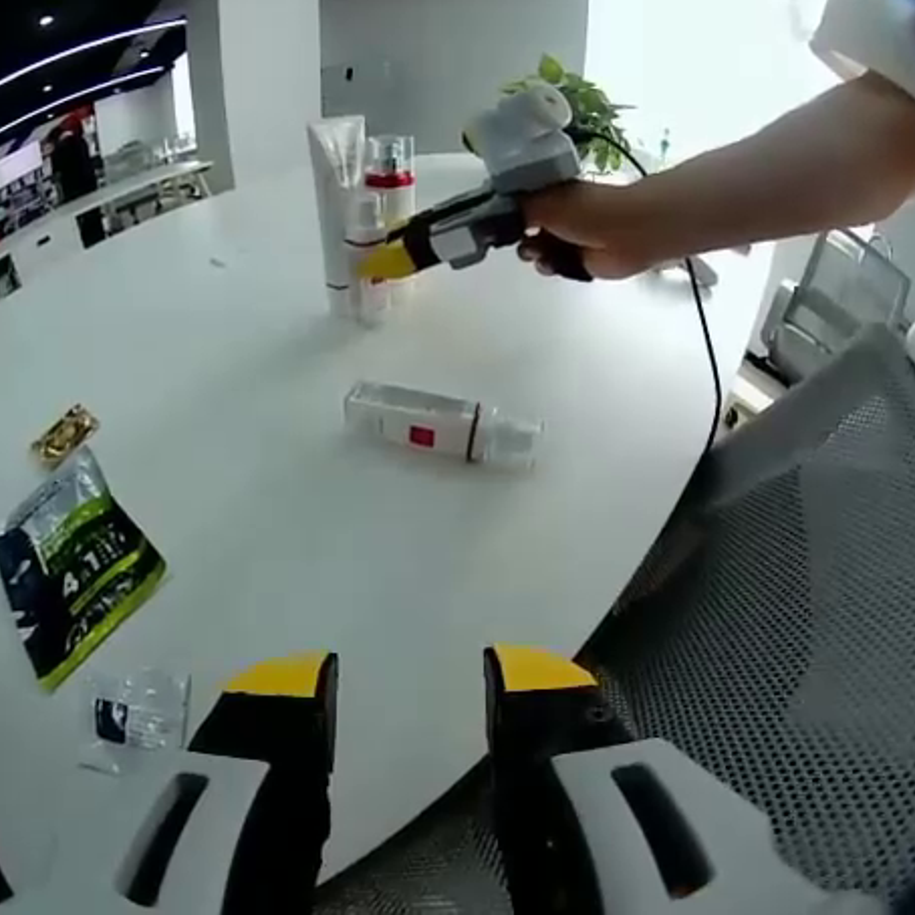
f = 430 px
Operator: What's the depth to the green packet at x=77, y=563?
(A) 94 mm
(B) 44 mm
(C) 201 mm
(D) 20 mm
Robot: C
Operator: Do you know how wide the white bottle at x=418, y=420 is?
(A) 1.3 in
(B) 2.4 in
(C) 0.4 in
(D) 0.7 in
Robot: A
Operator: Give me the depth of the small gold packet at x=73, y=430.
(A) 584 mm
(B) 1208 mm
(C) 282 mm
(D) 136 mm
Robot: C
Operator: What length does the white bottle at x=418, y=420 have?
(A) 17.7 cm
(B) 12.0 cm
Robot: B
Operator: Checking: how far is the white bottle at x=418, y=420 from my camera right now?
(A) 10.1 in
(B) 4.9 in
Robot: A
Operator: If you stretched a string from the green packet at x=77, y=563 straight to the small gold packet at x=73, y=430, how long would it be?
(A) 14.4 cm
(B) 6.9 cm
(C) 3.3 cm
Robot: A
